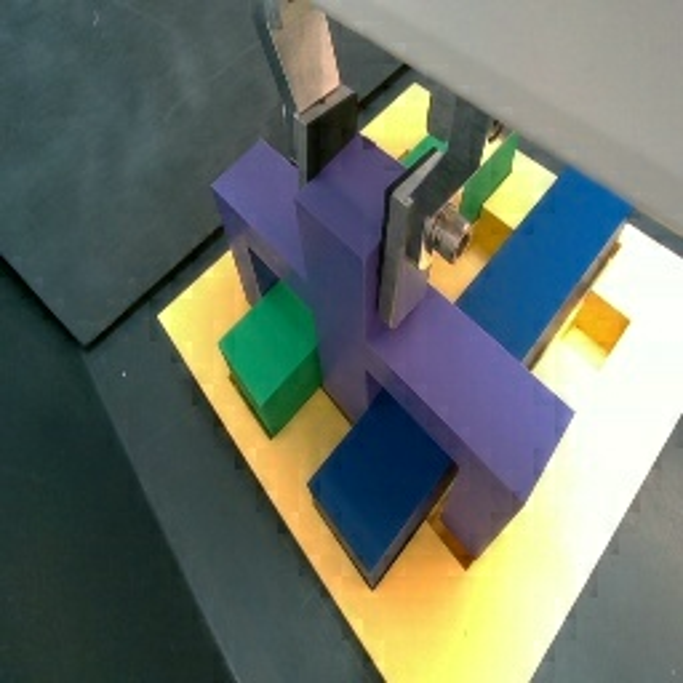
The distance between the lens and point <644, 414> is 19.6 centimeters.
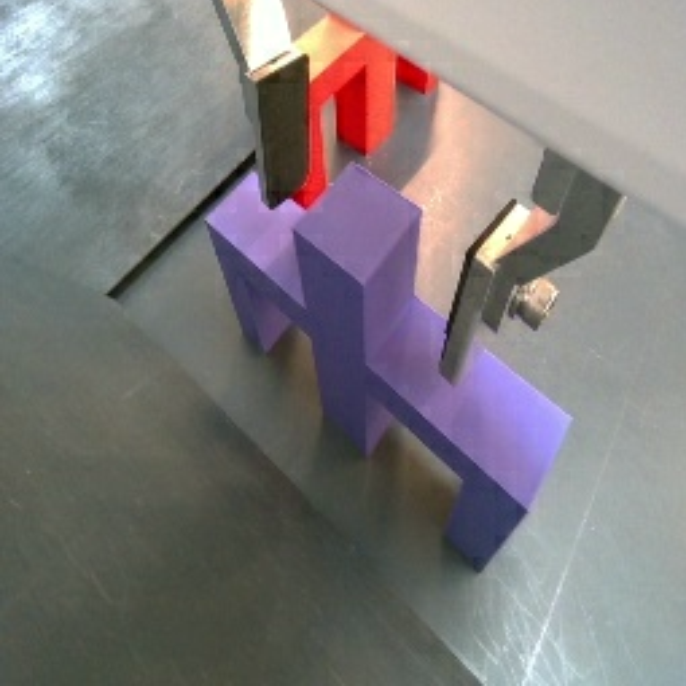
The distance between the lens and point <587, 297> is 24.2 centimeters.
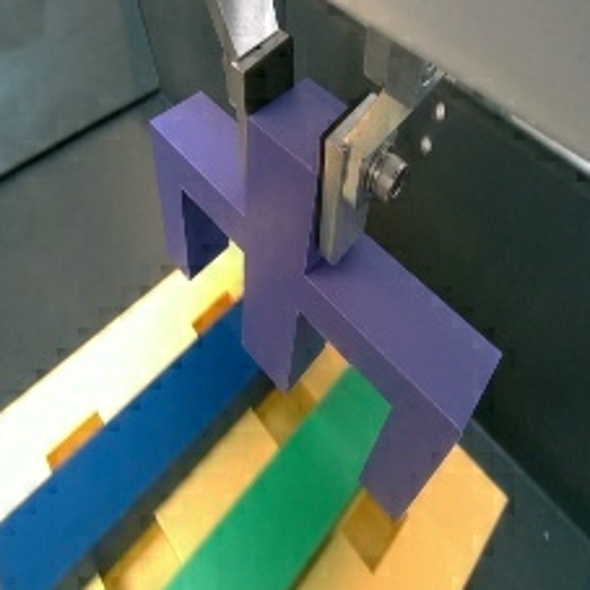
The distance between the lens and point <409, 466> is 14.6 centimeters.
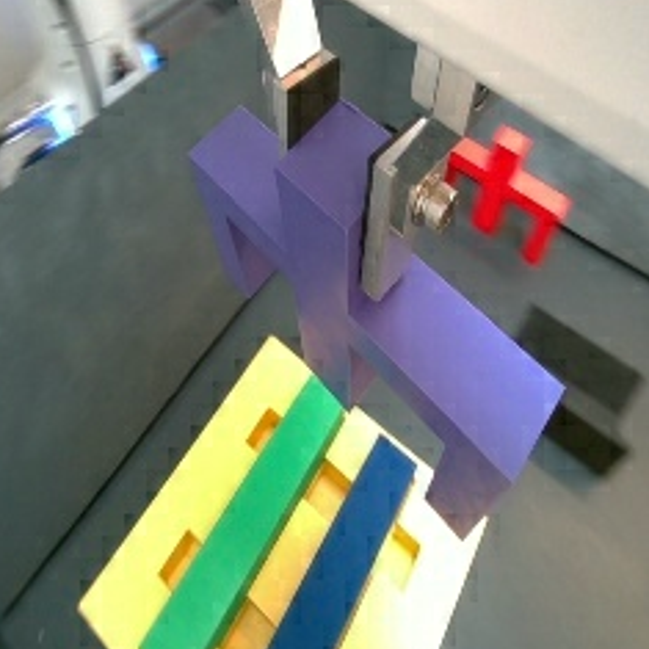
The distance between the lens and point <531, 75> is 6.3 centimeters.
